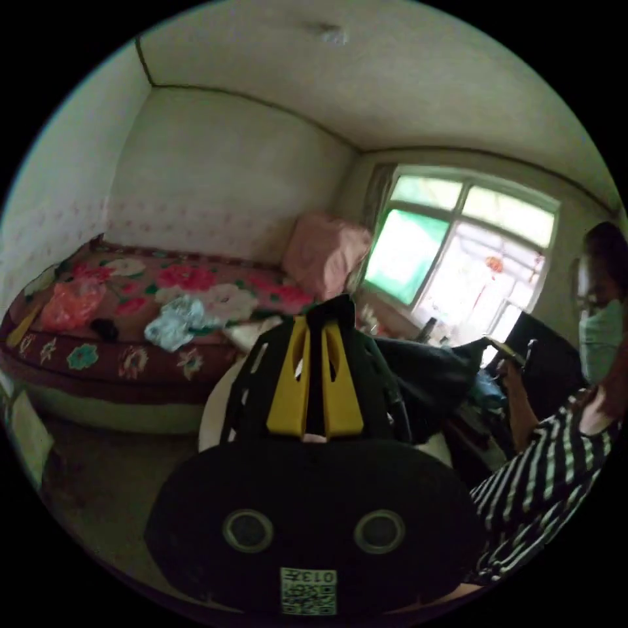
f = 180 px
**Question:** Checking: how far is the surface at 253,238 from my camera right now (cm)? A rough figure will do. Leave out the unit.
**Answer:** 223

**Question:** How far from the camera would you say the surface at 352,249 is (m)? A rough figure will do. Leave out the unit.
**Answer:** 2.01

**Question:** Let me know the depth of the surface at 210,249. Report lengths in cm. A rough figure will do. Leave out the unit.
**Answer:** 201

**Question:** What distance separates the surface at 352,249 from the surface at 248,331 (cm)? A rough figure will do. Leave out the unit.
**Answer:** 154

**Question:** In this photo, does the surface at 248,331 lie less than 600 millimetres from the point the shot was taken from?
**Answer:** no

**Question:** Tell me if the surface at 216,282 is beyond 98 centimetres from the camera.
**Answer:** yes

